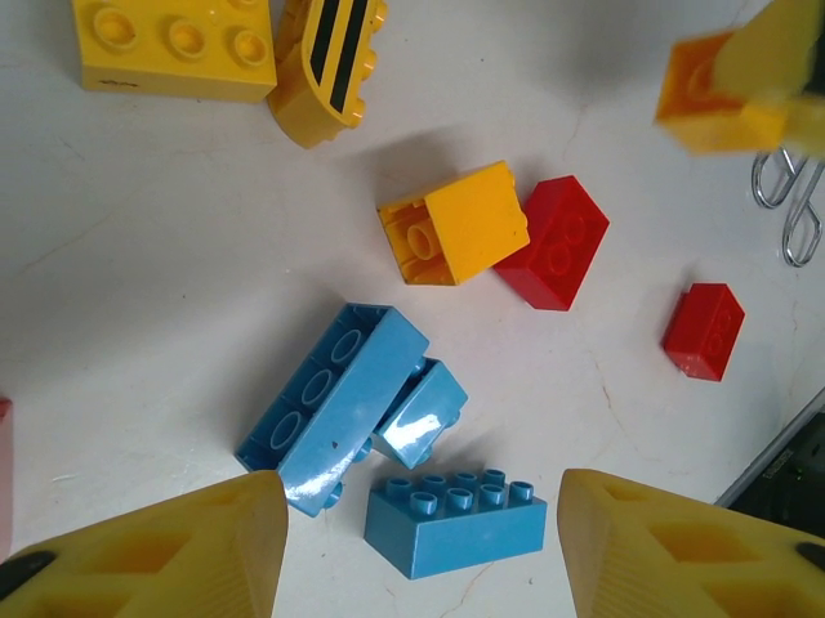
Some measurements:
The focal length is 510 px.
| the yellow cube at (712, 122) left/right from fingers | 10.6 cm right |
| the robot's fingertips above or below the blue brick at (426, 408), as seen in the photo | below |
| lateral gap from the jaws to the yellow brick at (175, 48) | 6.2 cm left |
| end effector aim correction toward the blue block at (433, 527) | 0.5 cm right / 6.6 cm down |
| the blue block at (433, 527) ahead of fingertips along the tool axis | 5.0 cm |
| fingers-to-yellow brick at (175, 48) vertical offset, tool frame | 7.6 cm up |
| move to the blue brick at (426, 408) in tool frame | 0.2 cm right / 2.8 cm down / 6.4 cm forward |
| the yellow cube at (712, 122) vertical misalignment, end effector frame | 5.4 cm up |
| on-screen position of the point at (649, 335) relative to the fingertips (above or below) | above |
